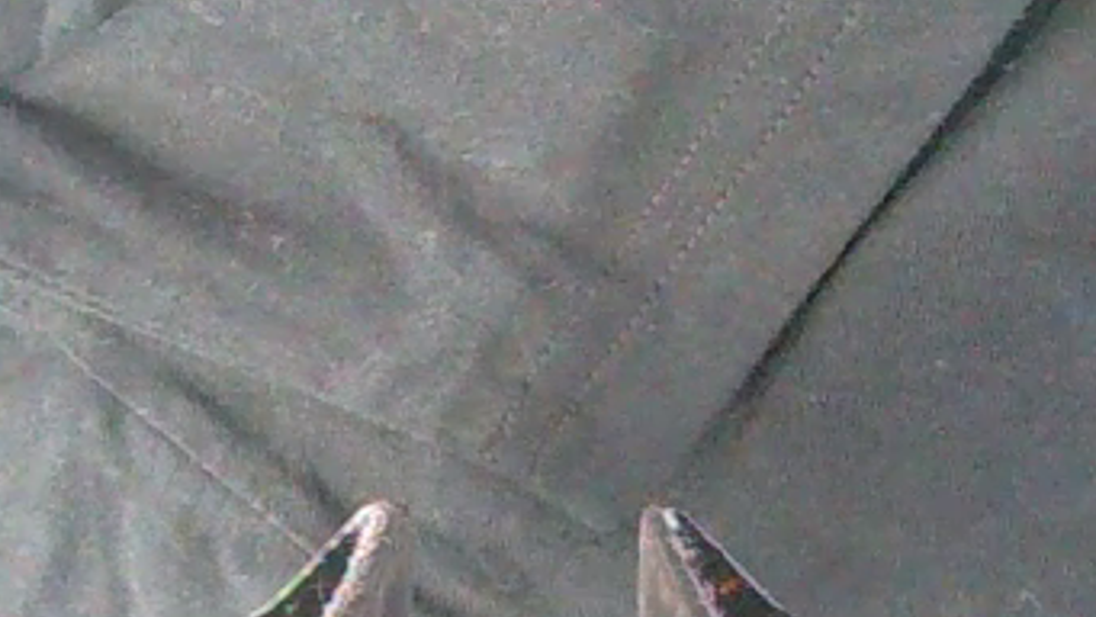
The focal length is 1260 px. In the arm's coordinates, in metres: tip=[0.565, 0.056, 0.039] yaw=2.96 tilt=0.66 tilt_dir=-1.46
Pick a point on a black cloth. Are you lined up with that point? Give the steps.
Black cloth: pixel (891, 81)
Spot straight below the gripper: (565, 469)
Error right in the picture ≈ 0.040 m
Error up in the picture ≈ 0.051 m
Picture right, in the arm's axes = (cos(yaw), sin(yaw)) = (cos(2.96), sin(2.96)) = (-0.984, 0.181)
Picture up, in the arm's axes = (-sin(yaw), cos(yaw)) = (-0.181, -0.984)
Move = error right · picture right + error up · picture up = 0.040 · (-0.984, 0.181) + 0.051 · (-0.181, -0.984) = (-0.049, -0.043) m
New position = tip + move = (0.565, 0.056) + (-0.049, -0.043) = (0.516, 0.013) m
Length of the move = √((-0.049)² + (-0.043)²) = 0.065 m
Lined up (within 0.02 m)? 0.065 ≥ 0.02, so no
